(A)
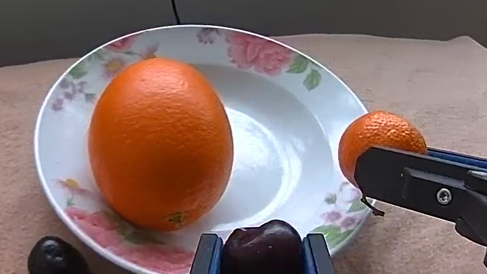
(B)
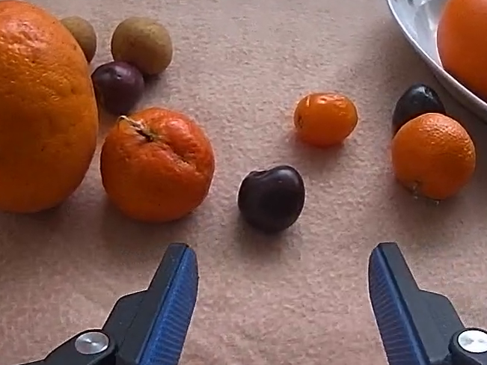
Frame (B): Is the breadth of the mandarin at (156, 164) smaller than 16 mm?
no

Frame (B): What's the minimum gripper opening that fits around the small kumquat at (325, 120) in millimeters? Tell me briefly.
The small kumquat at (325, 120) is roughly 29 mm across.

